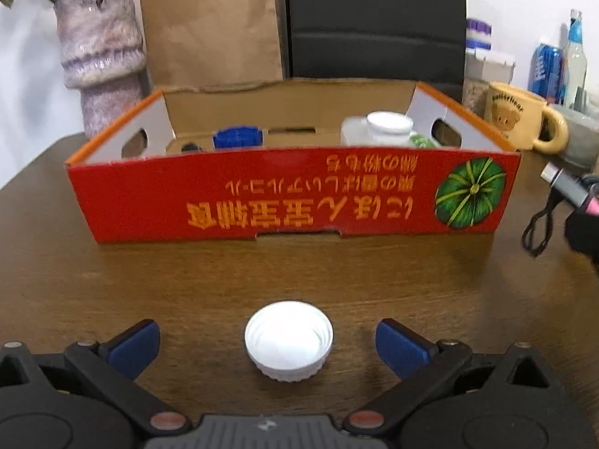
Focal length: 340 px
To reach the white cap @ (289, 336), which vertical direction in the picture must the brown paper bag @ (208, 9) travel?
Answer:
down
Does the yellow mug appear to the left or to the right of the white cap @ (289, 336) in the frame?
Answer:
right
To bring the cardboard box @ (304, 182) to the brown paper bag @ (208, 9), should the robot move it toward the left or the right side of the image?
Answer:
left
